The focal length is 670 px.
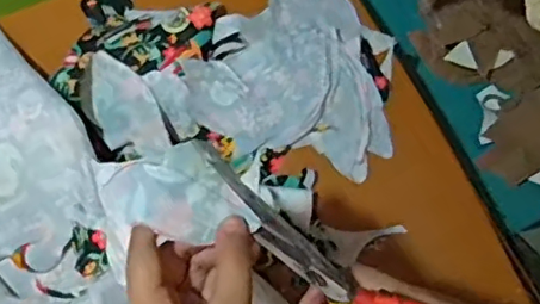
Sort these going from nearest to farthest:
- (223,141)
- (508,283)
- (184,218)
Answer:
(184,218)
(508,283)
(223,141)

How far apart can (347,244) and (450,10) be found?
30.9 centimetres

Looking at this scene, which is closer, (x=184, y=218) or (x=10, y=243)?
(x=184, y=218)

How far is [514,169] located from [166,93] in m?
0.365

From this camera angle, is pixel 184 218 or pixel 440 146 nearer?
pixel 184 218

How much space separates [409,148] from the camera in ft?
1.999

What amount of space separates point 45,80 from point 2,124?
0.054 metres

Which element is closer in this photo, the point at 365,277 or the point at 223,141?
the point at 365,277

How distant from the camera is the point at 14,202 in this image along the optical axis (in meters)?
0.599

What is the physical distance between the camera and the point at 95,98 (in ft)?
2.021

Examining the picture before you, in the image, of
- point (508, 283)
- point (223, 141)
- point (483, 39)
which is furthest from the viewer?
point (483, 39)

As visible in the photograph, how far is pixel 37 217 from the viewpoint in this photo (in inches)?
23.30

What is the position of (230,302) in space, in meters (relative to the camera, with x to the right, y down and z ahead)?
(-0.019, 0.072, 0.329)

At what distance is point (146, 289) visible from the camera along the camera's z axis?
13.00 inches

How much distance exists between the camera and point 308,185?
59.5 centimetres

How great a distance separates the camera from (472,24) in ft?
2.365

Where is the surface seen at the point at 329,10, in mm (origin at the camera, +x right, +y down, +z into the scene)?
(58, -139, 649)

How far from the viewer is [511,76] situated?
28.83 inches

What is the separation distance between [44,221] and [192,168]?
0.287m

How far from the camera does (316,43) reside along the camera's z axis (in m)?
0.621

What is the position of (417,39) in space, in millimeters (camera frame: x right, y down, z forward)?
(166, -126, 744)

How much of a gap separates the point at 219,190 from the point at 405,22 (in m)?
0.465

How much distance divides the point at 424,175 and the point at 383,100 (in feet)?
0.260
